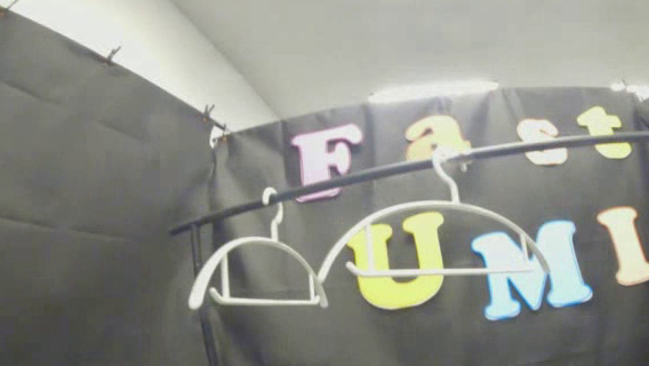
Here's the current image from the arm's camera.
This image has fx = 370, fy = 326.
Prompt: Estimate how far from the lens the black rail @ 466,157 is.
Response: The black rail @ 466,157 sits about 48 centimeters away.

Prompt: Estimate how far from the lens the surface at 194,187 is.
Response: The surface at 194,187 sits about 136 centimeters away.

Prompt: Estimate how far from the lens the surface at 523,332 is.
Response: The surface at 523,332 sits about 78 centimeters away.

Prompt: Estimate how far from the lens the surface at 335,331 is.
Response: The surface at 335,331 sits about 97 centimeters away.

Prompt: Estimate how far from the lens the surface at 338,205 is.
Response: The surface at 338,205 sits about 124 centimeters away.

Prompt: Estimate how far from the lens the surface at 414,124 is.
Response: The surface at 414,124 sits about 130 centimeters away.

